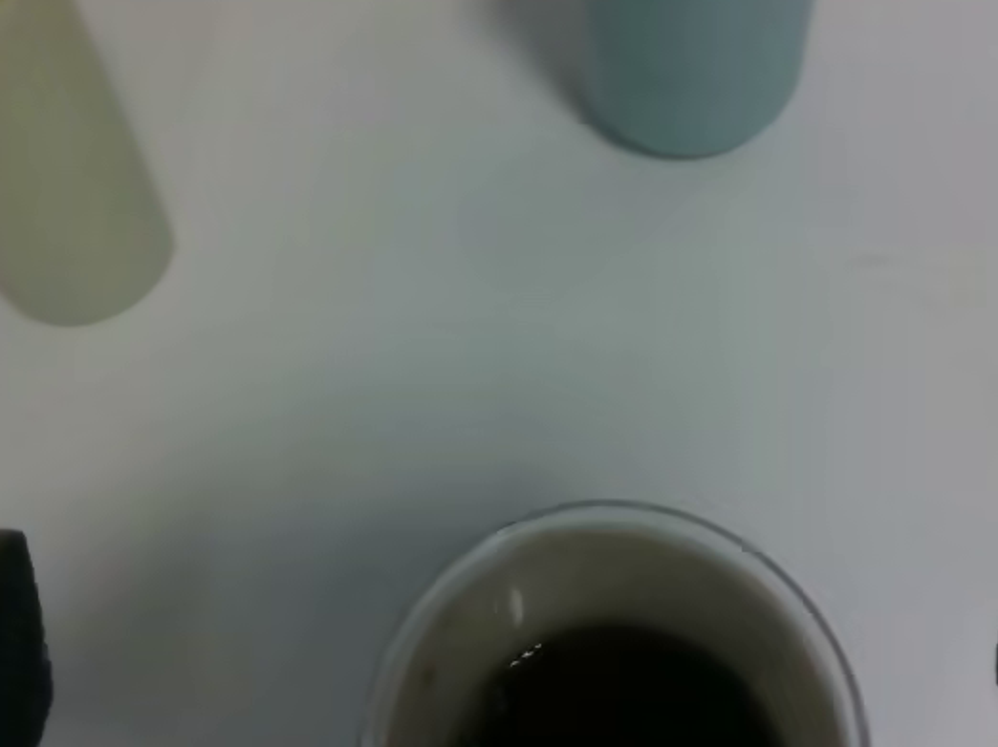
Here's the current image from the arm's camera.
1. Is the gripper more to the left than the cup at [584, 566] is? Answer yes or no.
yes
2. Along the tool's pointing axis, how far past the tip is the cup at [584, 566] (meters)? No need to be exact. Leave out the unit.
0.06
